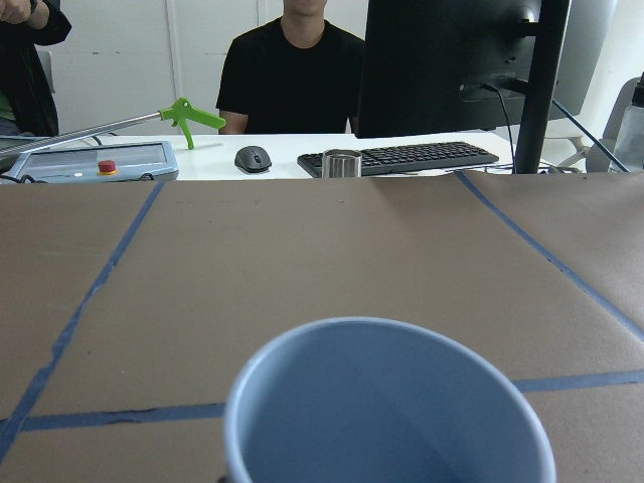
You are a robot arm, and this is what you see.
Q: Is the surface at (x=18, y=416) farther from the camera than the surface at (x=233, y=119), or is it the other way around? Reply in plain English.
A: In terms of distance to the camera, between the surface at (x=18, y=416) and the surface at (x=233, y=119) the larger belongs to the surface at (x=233, y=119).
Q: Distance from camera: which is greater, the surface at (x=483, y=142) or the surface at (x=337, y=36)? Reply in plain English.
A: Of the surface at (x=483, y=142) and the surface at (x=337, y=36), the one with the larger depth is the surface at (x=337, y=36).
Q: What distance is there between the surface at (x=159, y=68) and the surface at (x=463, y=201)? Reply in plain English.
A: In the real scene, the surface at (x=159, y=68) and the surface at (x=463, y=201) are separated by 2.12 m, point to point.
Q: What's the depth to the surface at (x=463, y=201)? Reply in plain English.
A: The surface at (x=463, y=201) has a depth from the camera of 0.56 m.
Q: Which one is more in the foreground, the surface at (x=159, y=68) or the surface at (x=318, y=57)? Reply in plain English.
A: Of the surface at (x=159, y=68) and the surface at (x=318, y=57), the shallower in depth is the surface at (x=318, y=57).
Q: how far the surface at (x=233, y=119) from the surface at (x=318, y=57)
Reply in plain English.
A: The segment joining the surface at (x=233, y=119) and the surface at (x=318, y=57) has a length of 0.31 m.
